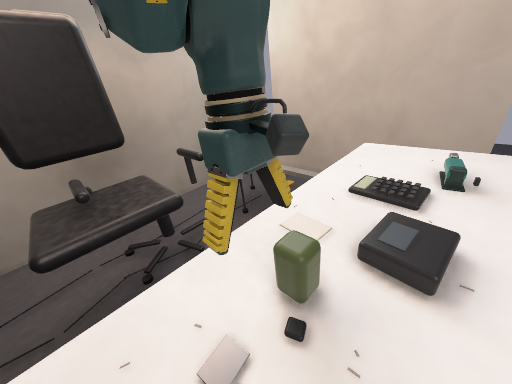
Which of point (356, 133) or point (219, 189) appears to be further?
point (356, 133)

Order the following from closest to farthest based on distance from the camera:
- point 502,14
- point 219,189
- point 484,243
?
1. point 219,189
2. point 484,243
3. point 502,14

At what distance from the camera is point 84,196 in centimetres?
98.2

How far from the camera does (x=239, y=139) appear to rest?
0.193 m

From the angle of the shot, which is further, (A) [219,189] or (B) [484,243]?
(B) [484,243]

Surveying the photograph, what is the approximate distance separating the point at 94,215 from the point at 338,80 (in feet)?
7.360

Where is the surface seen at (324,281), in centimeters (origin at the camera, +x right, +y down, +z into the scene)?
(15.0, 19.6, 45.2)

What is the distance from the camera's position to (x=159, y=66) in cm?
210.1

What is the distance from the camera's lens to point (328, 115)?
2.234 m

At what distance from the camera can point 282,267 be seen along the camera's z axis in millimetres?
387

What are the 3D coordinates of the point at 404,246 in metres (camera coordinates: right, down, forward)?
(0.315, 0.116, 0.438)

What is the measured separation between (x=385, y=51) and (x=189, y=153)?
1.781 m

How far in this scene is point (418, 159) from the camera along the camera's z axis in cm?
96.9

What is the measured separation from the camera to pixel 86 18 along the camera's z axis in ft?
5.428

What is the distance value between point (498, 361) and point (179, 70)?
2766 mm

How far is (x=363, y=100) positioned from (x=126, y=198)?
2.102 meters

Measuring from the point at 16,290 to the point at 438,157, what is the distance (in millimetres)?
2819

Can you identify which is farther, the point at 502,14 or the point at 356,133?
the point at 356,133

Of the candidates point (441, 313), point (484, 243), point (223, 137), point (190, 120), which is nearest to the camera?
point (223, 137)

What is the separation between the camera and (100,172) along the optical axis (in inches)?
77.82

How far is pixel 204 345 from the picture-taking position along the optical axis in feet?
1.201

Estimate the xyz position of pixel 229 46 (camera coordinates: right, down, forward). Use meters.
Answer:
(-0.021, -0.115, 0.163)

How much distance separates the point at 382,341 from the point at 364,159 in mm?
884
